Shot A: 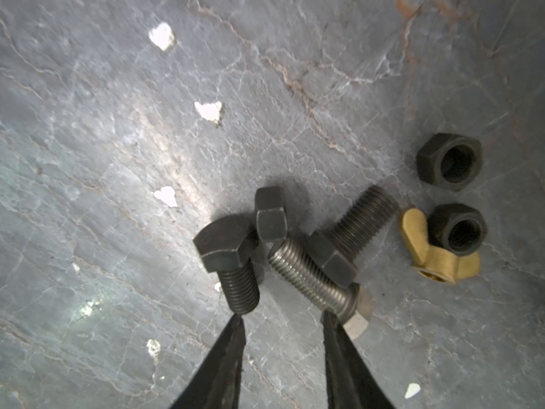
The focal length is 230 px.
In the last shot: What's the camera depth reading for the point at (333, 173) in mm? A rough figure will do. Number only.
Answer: 104
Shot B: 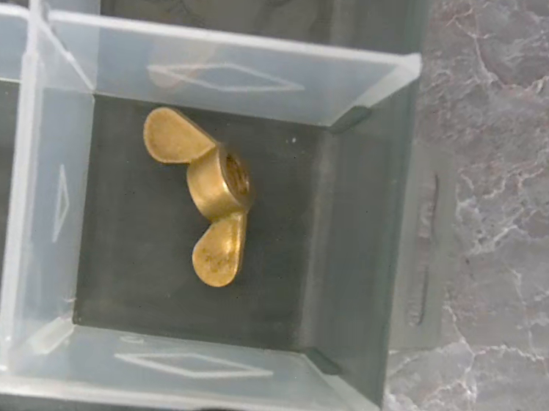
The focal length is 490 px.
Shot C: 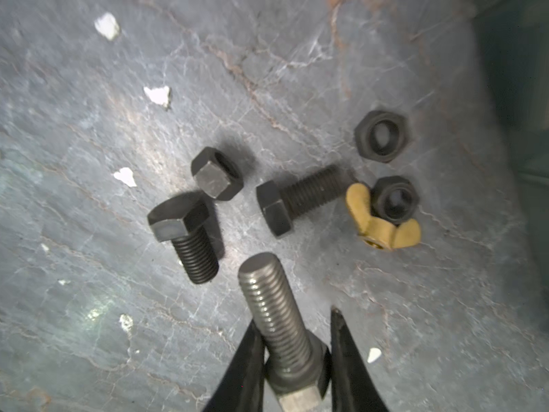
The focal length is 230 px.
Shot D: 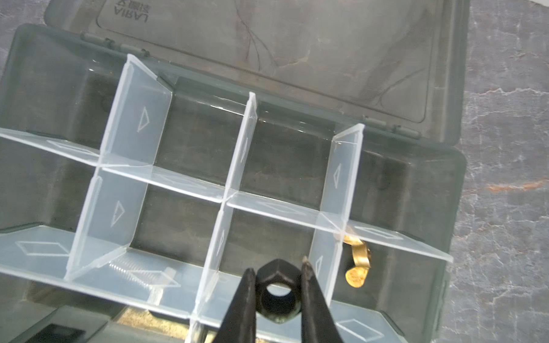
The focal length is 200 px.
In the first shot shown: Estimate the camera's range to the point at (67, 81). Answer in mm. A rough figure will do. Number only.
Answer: 91
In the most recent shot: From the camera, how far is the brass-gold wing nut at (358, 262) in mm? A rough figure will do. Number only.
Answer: 165
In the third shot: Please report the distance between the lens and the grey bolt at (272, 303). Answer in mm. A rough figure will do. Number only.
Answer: 71
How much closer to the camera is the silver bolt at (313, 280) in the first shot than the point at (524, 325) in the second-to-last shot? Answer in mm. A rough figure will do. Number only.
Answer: 46
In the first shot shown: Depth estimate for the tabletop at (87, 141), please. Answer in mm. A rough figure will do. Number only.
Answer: 98
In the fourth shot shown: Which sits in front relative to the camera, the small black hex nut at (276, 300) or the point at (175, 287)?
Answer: small black hex nut at (276, 300)
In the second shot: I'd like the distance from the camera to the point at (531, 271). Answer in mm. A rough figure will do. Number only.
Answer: 168
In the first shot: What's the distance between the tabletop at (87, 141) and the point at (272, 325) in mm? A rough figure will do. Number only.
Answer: 121
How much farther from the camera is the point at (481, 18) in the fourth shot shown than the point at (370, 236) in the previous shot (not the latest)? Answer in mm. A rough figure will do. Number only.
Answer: 83
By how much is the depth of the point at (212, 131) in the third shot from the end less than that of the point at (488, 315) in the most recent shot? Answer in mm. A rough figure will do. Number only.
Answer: 42
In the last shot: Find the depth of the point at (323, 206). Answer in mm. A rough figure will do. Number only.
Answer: 170
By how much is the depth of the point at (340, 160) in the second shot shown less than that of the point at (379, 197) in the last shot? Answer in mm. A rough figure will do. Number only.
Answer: 30
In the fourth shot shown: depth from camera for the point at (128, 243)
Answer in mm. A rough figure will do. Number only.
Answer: 161
